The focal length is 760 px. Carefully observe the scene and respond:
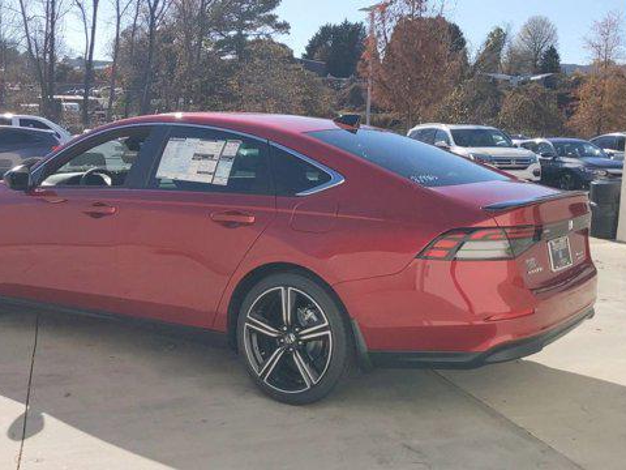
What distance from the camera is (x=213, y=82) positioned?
37229mm

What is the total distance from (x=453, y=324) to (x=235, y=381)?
4.85ft

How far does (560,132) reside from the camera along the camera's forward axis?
4053 centimetres

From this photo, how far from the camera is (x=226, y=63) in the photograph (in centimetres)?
3853

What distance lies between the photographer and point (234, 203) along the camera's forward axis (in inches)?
169

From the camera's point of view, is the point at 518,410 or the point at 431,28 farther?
the point at 431,28

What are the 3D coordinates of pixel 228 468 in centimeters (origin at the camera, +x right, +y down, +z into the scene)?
(-38, 106, 348)

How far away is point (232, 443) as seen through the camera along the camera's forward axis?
3.73m

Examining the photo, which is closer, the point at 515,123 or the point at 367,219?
the point at 367,219

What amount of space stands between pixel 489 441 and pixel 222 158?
2153mm

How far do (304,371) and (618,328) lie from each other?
2989mm

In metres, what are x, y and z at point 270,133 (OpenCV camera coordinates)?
(-0.24, -0.58, 4.39)

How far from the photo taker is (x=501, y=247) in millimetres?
3750

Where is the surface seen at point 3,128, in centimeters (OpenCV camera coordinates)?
(-642, -220, 1562)

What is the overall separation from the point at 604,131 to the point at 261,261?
35.0 m

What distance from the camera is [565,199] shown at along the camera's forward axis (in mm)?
4293

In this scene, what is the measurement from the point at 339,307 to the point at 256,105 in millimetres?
31837

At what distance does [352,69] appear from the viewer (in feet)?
216

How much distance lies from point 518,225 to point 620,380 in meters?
1.61

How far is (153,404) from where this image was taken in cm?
419

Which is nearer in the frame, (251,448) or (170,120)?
(251,448)

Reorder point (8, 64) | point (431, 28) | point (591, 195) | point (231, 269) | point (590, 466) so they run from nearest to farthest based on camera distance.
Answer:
point (590, 466) < point (231, 269) < point (591, 195) < point (431, 28) < point (8, 64)

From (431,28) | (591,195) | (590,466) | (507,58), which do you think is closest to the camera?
(590,466)
